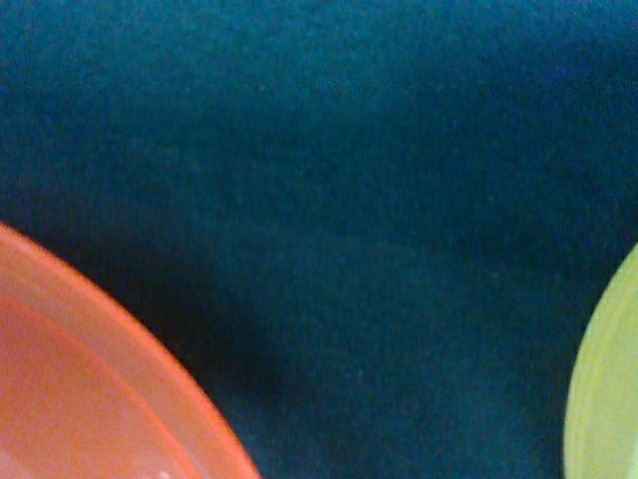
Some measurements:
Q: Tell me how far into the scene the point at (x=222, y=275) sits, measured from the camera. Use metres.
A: 0.104
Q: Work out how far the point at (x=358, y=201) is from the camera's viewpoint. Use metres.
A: 0.104
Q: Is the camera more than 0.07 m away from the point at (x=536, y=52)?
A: yep
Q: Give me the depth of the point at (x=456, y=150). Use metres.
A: 0.103
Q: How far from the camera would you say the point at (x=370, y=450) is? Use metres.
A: 0.104
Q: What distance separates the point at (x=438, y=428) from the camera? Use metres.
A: 0.104
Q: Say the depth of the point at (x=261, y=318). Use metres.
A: 0.104
